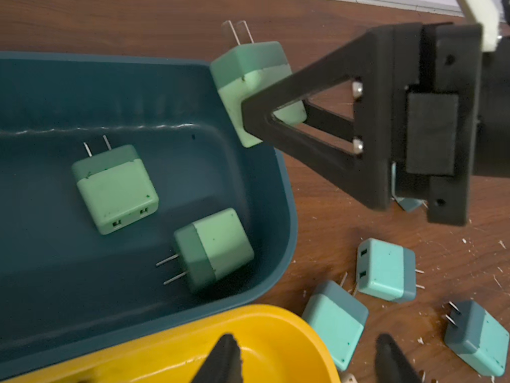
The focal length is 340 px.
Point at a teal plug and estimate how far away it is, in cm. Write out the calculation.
Pixel: (477, 336)
Endpoints: (459, 357), (494, 318)
Apparent span = √((494 - 459)² + (357 - 318)²) = 52 px
Physical span ≈ 4.5 cm
Depth = focal length × physical span / apparent span = 340 × 4.5 / 52 = 29.4 cm
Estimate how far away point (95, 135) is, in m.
0.26
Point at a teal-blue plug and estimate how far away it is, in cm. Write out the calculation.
Pixel: (387, 271)
Endpoints: (357, 263), (415, 279)
Apparent span = √((415 - 357)² + (279 - 263)²) = 60 px
Physical span ≈ 5.1 cm
Depth = focal length × physical span / apparent span = 340 × 5.1 / 60 = 28.9 cm
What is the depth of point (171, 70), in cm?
24.7
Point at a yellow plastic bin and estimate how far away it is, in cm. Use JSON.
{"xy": [142, 372], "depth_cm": 20.4}
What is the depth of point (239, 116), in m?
0.16
